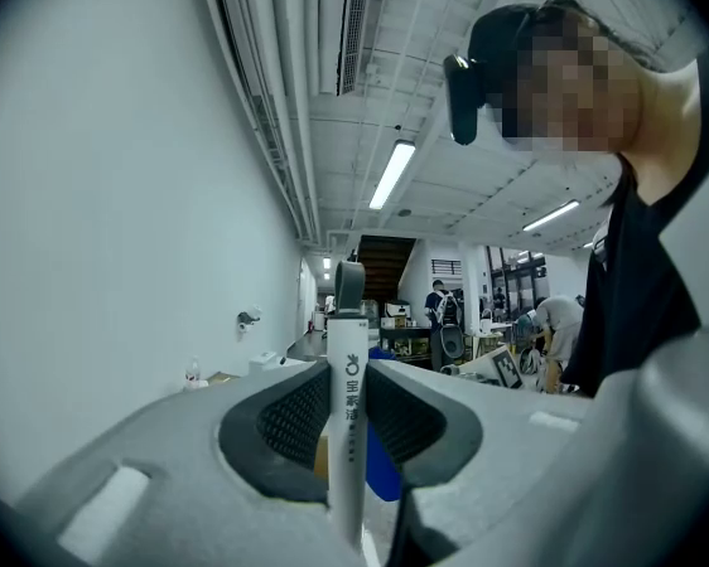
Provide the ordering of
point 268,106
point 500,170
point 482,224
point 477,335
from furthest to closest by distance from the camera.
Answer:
point 482,224 > point 477,335 > point 500,170 > point 268,106

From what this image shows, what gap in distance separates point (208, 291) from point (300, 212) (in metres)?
2.211

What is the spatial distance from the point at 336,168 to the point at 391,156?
915mm

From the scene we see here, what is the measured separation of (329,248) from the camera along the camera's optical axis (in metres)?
4.080

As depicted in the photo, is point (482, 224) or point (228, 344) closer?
point (228, 344)

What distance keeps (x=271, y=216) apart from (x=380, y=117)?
1.703 meters

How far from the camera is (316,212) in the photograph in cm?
268.0

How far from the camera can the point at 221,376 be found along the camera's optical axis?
1.091 metres

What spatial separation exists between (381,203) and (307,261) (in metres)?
2.452

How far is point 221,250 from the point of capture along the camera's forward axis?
1.185 metres

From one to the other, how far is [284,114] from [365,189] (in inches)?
69.82

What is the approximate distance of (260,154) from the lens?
1603 mm

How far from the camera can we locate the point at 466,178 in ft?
7.490

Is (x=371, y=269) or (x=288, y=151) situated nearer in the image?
(x=288, y=151)

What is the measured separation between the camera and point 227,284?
130.8 centimetres

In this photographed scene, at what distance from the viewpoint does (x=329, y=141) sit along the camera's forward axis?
69.71 inches

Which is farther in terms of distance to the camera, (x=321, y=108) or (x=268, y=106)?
(x=321, y=108)

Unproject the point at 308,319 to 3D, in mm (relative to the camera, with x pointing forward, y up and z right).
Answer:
(4612, -898, -1131)

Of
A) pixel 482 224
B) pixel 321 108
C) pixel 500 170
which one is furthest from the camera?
pixel 482 224

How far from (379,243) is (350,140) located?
99.29 inches

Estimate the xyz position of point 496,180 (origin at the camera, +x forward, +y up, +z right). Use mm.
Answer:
(2240, 1493, 2141)

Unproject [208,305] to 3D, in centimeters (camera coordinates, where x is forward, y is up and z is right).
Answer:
(106.3, -16.0, -94.8)

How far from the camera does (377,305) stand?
465.3cm
